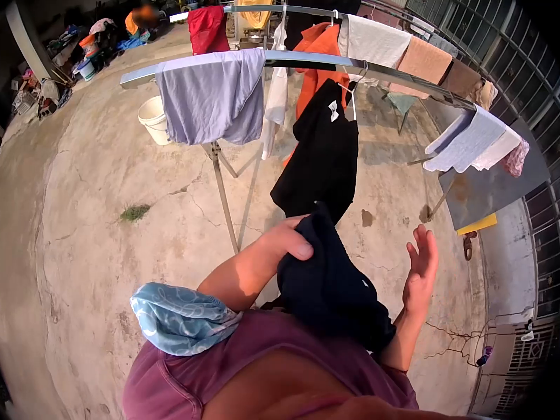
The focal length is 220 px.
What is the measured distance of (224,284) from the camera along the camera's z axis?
0.320 m

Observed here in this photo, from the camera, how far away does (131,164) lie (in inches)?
59.97

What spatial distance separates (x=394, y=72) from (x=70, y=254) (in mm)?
4300

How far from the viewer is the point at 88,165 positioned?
1439 mm

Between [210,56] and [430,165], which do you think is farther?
[430,165]

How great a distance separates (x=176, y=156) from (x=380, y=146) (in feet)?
6.038

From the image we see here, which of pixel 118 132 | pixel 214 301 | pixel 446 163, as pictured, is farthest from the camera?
pixel 118 132

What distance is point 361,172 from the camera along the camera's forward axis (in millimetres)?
1708

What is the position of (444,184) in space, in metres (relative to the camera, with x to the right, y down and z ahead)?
(1.684, -0.261, 1.704)

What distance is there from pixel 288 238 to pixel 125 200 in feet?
5.567

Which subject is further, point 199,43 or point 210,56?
point 199,43

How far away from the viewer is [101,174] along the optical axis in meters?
1.454

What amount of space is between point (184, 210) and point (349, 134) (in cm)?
131.7

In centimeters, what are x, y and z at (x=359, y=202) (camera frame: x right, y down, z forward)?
(63.1, -5.9, 161.1)

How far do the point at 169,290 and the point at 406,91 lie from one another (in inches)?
51.08

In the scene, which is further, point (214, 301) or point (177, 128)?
point (177, 128)

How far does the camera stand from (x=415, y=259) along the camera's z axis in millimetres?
353

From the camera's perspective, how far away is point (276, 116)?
769mm

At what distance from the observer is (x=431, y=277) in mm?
282

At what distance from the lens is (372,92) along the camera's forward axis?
81.64 inches

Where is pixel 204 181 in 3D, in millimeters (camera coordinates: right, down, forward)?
(-572, -216, 1543)

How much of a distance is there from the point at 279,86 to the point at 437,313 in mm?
1997

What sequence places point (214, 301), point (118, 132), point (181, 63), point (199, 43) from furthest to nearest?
point (118, 132), point (199, 43), point (181, 63), point (214, 301)
